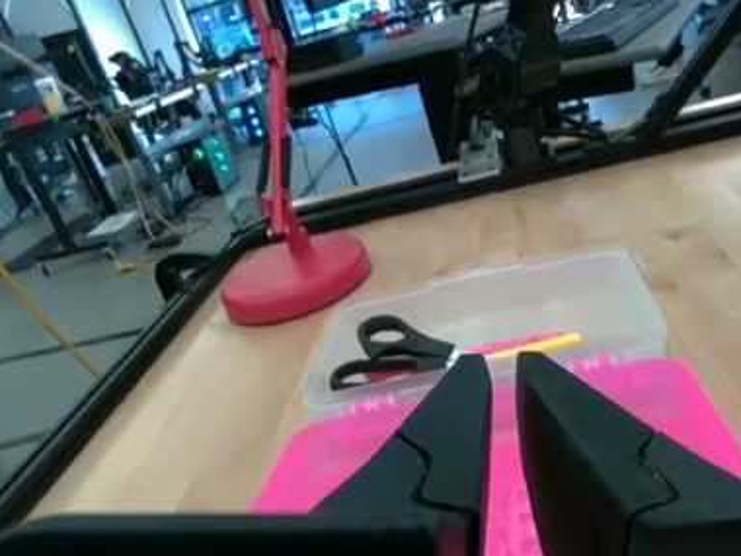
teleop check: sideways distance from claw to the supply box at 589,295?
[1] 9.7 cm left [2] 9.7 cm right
[2]

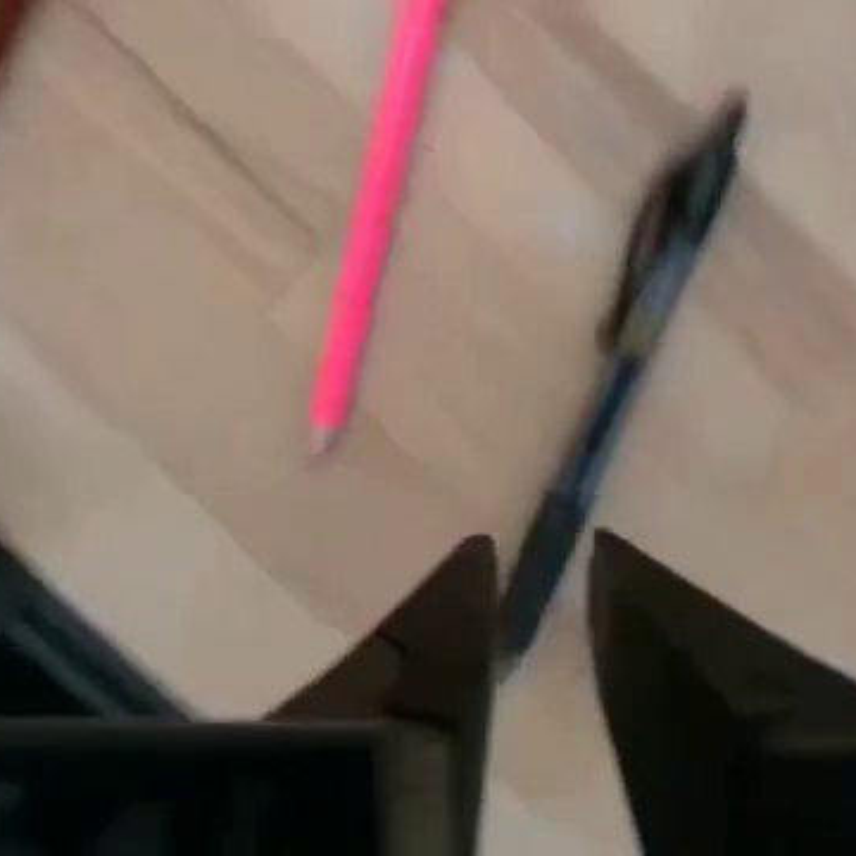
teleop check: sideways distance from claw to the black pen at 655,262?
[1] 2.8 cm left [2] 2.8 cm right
[2]

